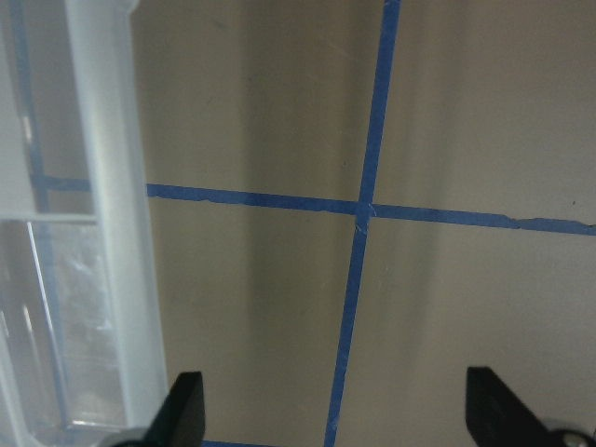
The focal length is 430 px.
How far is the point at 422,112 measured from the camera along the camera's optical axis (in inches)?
11.35

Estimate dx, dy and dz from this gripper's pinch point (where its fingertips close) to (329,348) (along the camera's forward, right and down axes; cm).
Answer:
(19.6, 1.2, 4.5)

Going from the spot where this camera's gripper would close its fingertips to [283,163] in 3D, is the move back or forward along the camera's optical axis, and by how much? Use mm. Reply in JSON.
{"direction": "forward", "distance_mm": 143}

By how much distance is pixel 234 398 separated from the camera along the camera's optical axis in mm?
377

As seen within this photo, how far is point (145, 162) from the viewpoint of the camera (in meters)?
0.305

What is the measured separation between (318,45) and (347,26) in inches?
0.82

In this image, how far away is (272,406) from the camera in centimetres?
37.9

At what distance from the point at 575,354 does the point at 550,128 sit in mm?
192

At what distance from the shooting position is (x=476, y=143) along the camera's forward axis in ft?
0.966

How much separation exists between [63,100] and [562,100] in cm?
33.1

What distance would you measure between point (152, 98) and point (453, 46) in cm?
19.8

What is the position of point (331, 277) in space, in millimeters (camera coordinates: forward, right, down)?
(333, 24, 42)

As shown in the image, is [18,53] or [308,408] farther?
[308,408]

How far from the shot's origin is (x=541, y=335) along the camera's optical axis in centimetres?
34.7

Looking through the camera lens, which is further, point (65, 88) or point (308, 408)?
point (308, 408)

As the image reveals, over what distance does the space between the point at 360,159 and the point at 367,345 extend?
155mm

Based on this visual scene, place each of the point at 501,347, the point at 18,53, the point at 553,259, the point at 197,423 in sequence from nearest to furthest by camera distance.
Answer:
the point at 197,423
the point at 18,53
the point at 553,259
the point at 501,347

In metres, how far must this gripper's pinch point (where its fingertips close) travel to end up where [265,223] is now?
0.173

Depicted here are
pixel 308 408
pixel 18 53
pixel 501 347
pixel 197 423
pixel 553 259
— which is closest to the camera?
pixel 197 423

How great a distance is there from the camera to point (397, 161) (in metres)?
0.300

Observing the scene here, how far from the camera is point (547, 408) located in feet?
1.225

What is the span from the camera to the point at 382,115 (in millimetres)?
290

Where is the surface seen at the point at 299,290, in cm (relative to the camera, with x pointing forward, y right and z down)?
(33.8, 0.0, 5.2)

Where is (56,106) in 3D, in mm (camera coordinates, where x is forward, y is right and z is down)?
(292, -164, -79)

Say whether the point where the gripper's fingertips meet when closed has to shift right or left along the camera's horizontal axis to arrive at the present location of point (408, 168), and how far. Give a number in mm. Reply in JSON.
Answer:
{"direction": "right", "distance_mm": 64}

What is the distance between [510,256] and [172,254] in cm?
25.4

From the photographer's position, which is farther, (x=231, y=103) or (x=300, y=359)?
(x=300, y=359)
